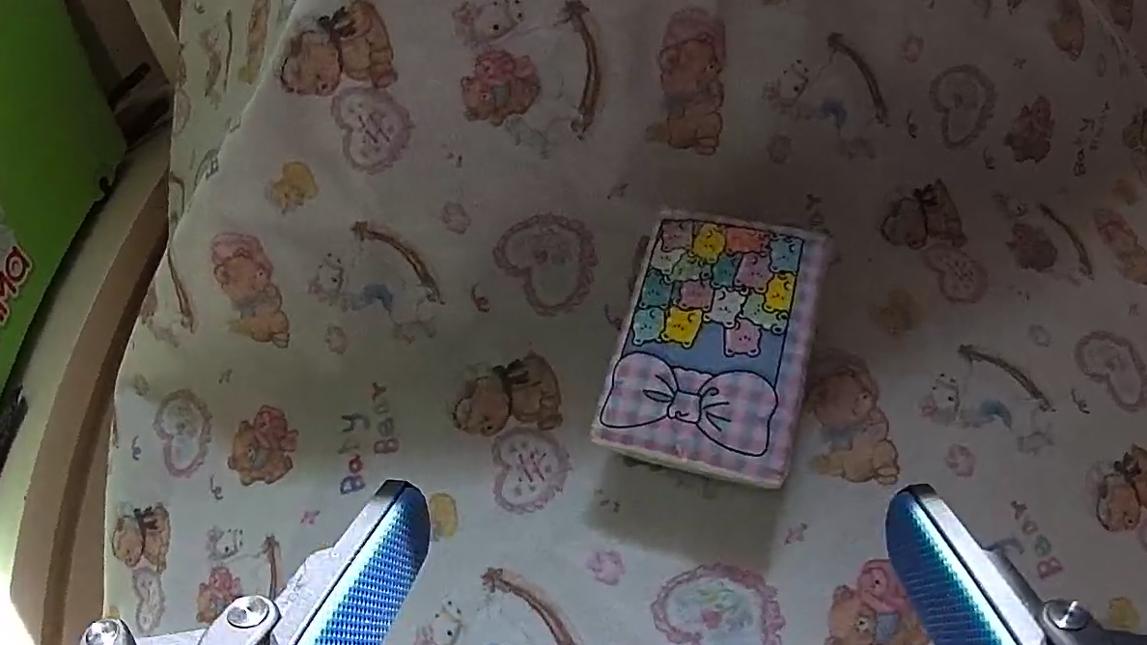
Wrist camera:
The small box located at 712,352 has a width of 5 cm.
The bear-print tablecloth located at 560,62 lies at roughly 16 cm from the camera.
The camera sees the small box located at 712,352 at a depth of 15 cm.
